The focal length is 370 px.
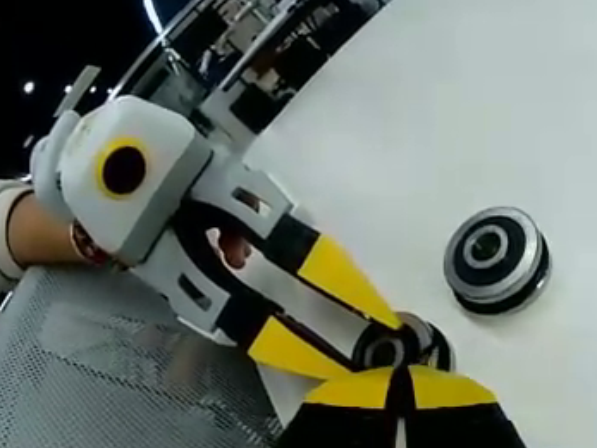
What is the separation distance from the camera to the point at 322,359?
13.7 cm

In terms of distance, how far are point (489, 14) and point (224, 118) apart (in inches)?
147.96

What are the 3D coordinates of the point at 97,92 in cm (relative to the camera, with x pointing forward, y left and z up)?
(486.3, 329.1, 191.0)

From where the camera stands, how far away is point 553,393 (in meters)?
0.090

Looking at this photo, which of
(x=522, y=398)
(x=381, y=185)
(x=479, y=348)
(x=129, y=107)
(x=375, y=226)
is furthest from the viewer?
(x=381, y=185)

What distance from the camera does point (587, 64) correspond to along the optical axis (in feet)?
0.482

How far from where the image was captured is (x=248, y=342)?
0.488 ft

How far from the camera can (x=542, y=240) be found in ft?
0.365

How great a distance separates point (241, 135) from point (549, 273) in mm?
3965

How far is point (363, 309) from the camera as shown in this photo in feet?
0.452

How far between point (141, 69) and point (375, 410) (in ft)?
19.358

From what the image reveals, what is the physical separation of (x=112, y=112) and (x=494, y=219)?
0.171m

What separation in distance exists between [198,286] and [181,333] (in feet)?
0.461

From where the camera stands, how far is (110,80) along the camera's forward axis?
487.1 cm

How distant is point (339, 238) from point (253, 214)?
3.50 inches

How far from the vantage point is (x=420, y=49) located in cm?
33.3

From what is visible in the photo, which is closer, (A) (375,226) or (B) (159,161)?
(B) (159,161)

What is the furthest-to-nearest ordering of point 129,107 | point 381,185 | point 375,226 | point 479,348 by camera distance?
point 381,185 → point 375,226 → point 129,107 → point 479,348

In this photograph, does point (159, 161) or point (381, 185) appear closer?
point (159, 161)

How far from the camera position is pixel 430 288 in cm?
16.0

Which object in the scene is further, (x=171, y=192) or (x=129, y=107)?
(x=171, y=192)

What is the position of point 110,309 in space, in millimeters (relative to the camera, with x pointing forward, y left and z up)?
(270, 159, -70)

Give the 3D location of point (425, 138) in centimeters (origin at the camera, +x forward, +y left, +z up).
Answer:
(23.2, -8.5, 5.8)
